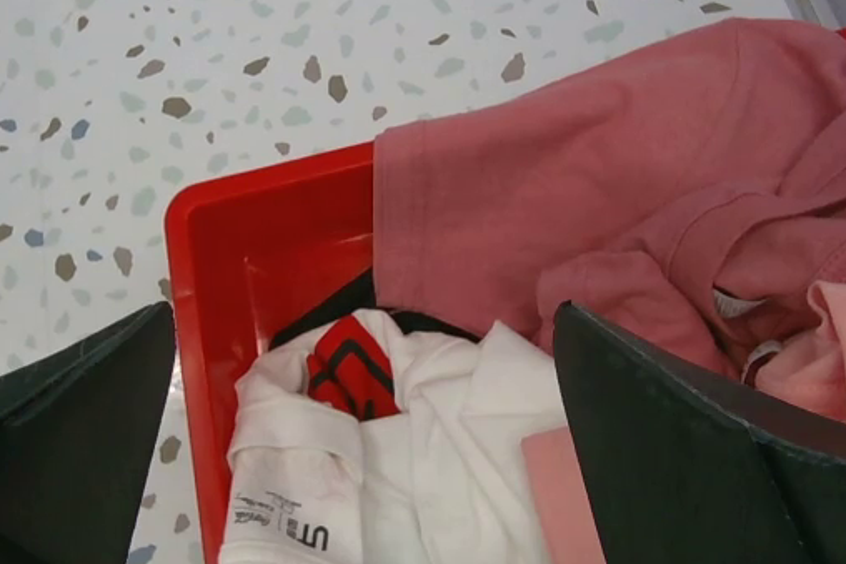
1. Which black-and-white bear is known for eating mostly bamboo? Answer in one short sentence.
It is the giant panda.
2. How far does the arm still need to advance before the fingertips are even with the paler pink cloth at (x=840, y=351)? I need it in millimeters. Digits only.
29
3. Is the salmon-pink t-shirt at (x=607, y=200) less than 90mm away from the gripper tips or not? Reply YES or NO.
NO
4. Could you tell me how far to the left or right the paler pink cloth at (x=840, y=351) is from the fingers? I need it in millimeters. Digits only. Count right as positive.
159
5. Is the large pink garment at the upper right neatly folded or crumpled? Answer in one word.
Crumpled
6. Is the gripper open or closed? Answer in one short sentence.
The gripper is open.
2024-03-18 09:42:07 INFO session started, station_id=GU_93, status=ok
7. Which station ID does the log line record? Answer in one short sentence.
The station ID is GU_93.
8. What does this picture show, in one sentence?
A gripper's two dark jaws reach over a red plastic bin holding pink and white clothes, on a white speckled surface.
